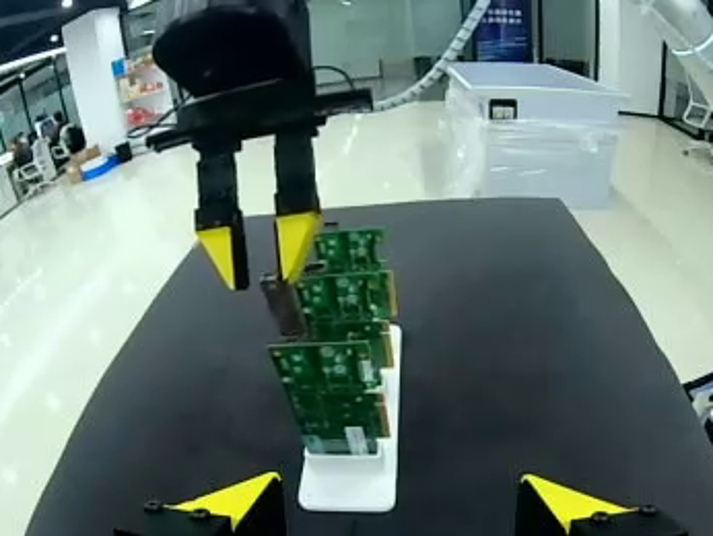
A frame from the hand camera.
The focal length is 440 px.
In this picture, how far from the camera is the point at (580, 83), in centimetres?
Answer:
The depth is 224.1 centimetres.
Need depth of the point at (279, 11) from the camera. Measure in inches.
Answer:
I'd estimate 7.0 inches.
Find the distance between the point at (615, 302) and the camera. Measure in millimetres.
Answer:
484 millimetres, roughly.
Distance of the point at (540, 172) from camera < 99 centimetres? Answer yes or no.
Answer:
no
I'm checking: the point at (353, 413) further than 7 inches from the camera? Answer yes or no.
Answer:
yes
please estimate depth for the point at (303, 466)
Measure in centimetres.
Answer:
It's 34.4 centimetres away.
